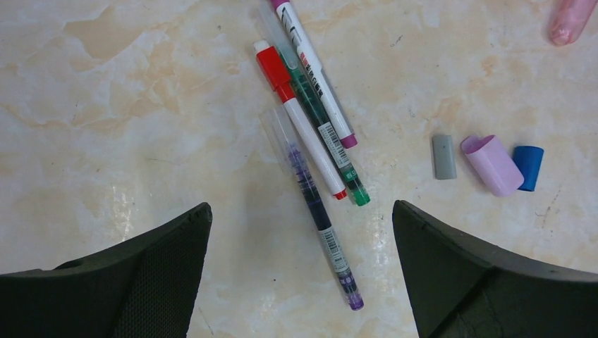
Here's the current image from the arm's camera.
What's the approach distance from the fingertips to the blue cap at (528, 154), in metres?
0.06

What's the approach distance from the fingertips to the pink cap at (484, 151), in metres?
0.06

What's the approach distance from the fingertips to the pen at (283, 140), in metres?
0.06

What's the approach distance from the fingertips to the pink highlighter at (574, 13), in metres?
0.15

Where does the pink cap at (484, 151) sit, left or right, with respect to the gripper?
right

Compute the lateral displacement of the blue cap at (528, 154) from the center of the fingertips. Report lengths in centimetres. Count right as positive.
+16

